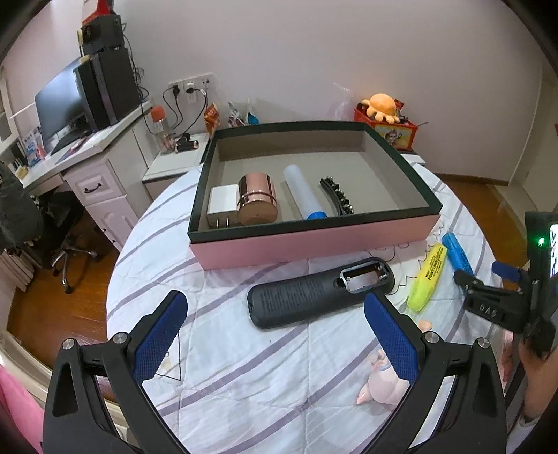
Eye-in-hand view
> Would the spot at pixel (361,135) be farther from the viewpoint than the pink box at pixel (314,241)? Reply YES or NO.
YES
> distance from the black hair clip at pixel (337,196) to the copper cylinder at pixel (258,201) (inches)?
approx. 4.3 inches
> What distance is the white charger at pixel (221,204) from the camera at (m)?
approx. 0.253 metres
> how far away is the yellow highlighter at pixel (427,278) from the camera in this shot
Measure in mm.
approx. 184 millimetres
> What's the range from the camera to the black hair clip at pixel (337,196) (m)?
approx. 0.267 metres
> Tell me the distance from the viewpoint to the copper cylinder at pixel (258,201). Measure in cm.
approx. 22.3 centimetres
